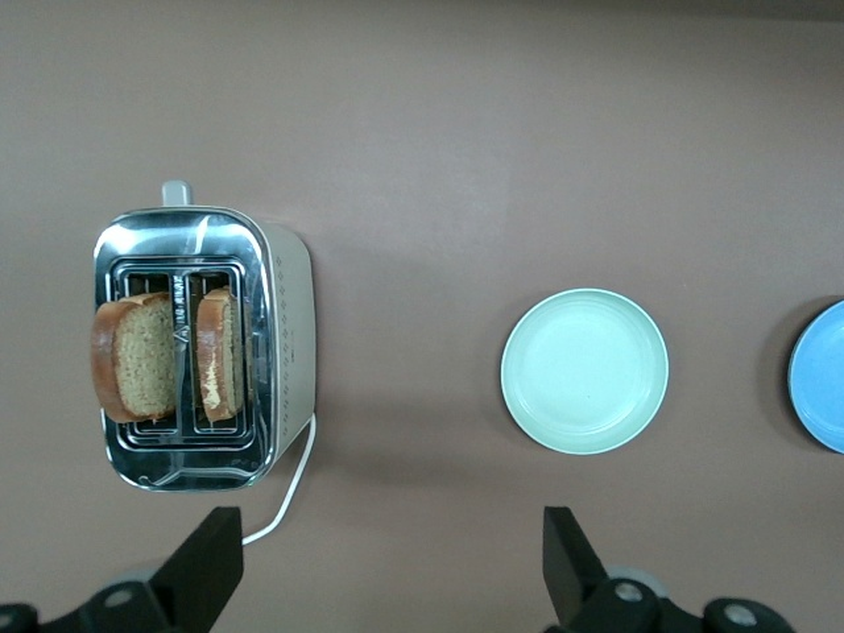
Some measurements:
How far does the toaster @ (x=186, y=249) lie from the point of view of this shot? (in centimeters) approximately 42.7 centimeters
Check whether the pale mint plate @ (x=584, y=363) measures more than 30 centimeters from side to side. no
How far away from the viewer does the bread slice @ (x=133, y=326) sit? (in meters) approximately 0.411 meters
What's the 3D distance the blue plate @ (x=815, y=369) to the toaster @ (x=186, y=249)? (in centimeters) approximately 71.2 centimeters
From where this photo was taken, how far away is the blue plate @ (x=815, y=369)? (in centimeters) approximately 61.7 centimeters
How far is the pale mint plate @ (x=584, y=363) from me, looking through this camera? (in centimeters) approximately 61.8 centimeters
